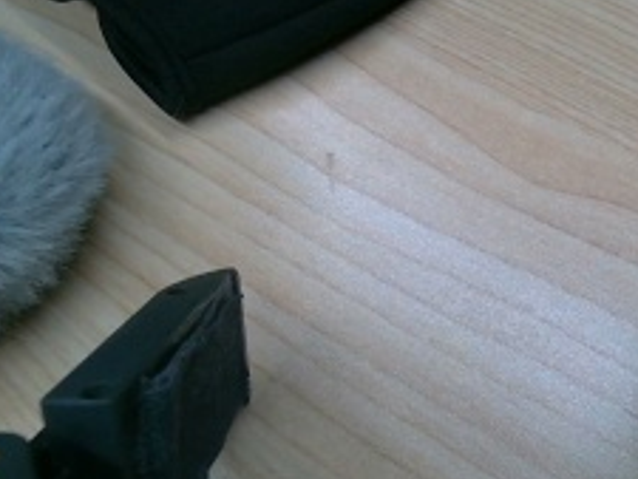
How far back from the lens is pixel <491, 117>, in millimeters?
129 mm

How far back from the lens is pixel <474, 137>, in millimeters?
127 mm

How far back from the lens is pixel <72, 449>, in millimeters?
64 mm

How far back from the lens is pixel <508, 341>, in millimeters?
103 mm

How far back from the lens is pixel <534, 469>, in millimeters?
92 mm

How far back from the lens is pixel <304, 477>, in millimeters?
97 mm

